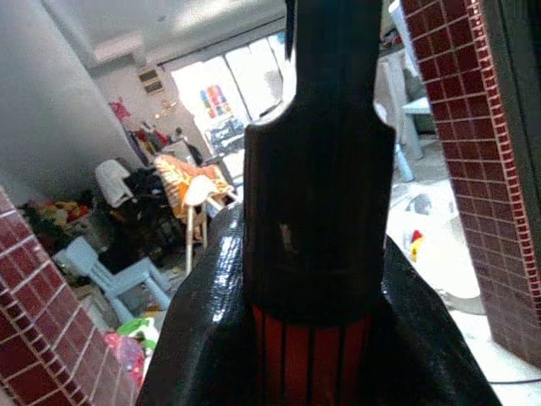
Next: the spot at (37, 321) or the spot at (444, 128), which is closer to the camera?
spot at (37, 321)
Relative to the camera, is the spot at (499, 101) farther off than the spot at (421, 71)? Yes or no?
No
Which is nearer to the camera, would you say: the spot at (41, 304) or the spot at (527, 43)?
spot at (41, 304)
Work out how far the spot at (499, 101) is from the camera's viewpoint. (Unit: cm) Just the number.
69.5
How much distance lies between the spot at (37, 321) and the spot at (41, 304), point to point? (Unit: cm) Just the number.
4.2
